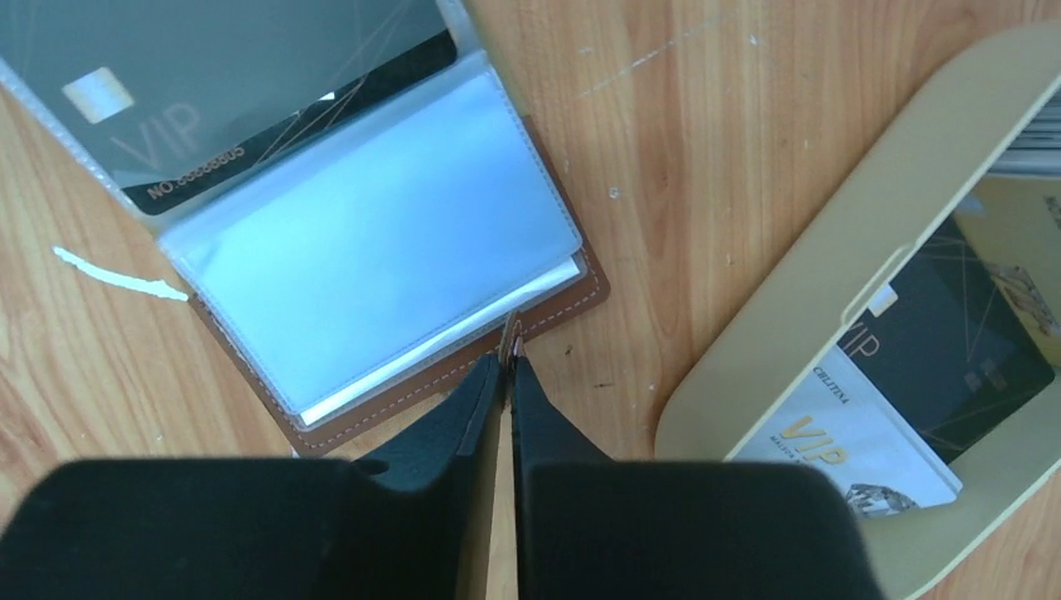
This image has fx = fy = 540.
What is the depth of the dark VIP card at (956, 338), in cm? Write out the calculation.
Physical span ≈ 4.5 cm
Edges: (888, 400), (1002, 297)
Apparent span = √((1002 − 888)² + (400 − 297)²) = 154 px
Distance from the camera = focal length × physical span / apparent span = 540 × 4.5 / 154 = 15.8 cm
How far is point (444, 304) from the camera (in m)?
0.15
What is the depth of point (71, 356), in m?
0.15
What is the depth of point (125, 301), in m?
0.15
